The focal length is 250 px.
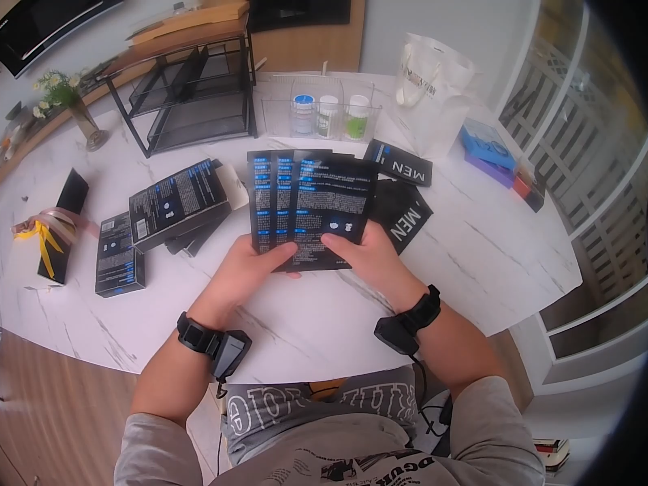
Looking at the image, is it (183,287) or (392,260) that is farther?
(183,287)

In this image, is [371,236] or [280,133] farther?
[280,133]

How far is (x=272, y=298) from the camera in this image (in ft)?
1.237

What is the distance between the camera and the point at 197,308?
0.282 m

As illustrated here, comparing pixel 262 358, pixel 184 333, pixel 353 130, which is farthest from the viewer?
pixel 353 130

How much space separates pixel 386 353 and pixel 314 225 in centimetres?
22.6

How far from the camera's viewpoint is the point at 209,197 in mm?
337

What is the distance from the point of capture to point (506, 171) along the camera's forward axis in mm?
562

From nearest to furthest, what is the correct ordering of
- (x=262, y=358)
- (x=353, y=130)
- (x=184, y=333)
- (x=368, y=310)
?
(x=184, y=333) → (x=262, y=358) → (x=368, y=310) → (x=353, y=130)

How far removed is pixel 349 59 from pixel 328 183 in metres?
1.773

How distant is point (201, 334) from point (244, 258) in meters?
0.114

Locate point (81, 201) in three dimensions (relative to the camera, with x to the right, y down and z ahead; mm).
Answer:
(-627, -106, 412)

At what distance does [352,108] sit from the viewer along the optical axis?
1.576 feet

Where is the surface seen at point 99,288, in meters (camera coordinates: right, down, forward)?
(-0.415, 0.092, 0.320)

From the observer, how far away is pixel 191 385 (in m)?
0.256

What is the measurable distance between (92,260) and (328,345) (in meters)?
0.509

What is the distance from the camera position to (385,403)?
485 mm

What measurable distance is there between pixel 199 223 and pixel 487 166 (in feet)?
2.326

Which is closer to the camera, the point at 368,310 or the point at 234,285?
the point at 234,285

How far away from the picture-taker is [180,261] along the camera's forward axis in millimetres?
386

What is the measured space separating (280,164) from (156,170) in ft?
1.359

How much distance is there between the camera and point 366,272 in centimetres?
31.5

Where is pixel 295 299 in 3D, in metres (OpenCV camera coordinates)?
(-0.043, 0.089, 0.380)
